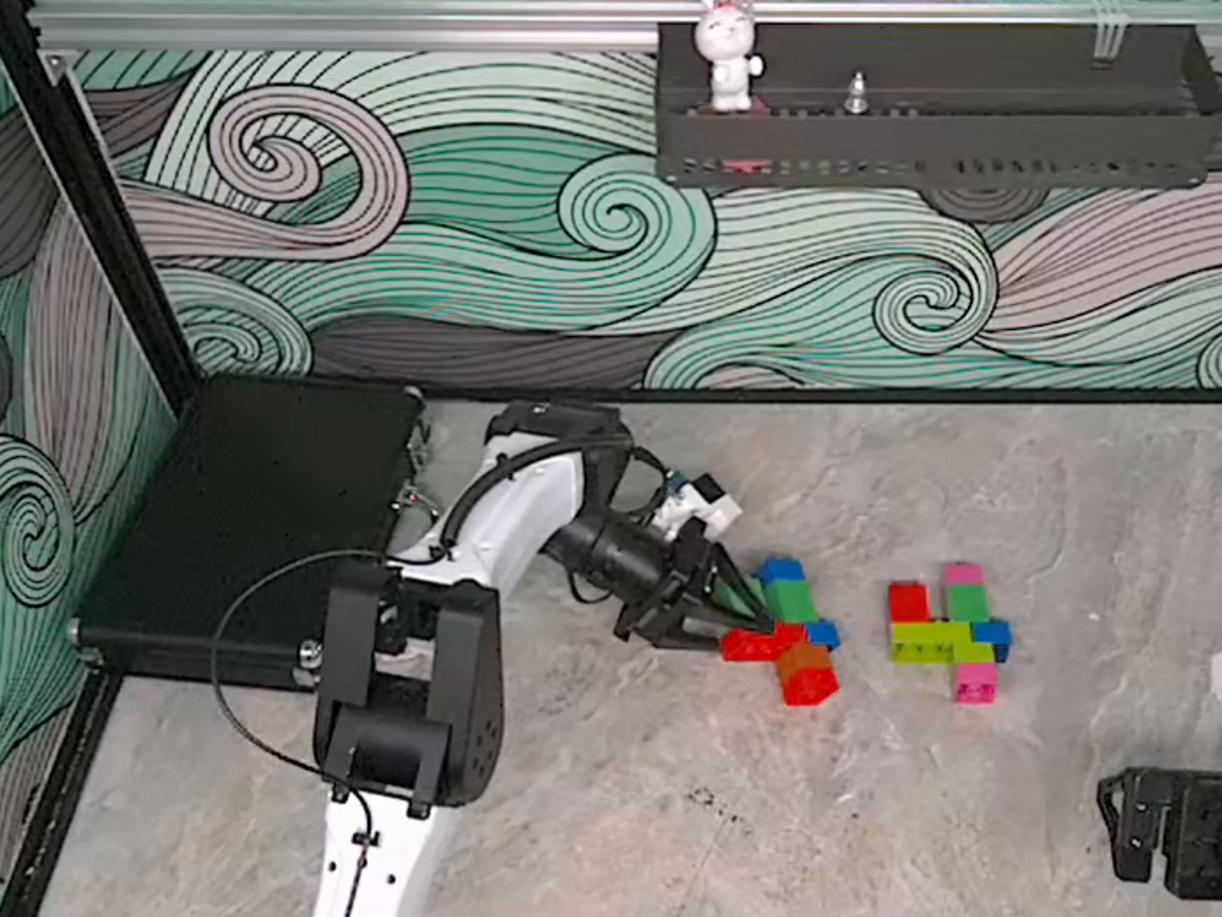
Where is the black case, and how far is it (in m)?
(269, 499), 1.092 m
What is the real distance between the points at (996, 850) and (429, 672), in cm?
45.9
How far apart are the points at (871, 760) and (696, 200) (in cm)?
50.4
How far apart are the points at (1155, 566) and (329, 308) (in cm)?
78.5
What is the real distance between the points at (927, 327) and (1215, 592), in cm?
35.8
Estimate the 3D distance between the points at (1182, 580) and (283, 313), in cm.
85.1
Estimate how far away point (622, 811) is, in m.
0.959
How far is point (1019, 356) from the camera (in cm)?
125.8
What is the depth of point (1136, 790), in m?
0.720
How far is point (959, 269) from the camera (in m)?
1.183
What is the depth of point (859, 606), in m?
1.075
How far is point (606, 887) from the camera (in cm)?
92.0
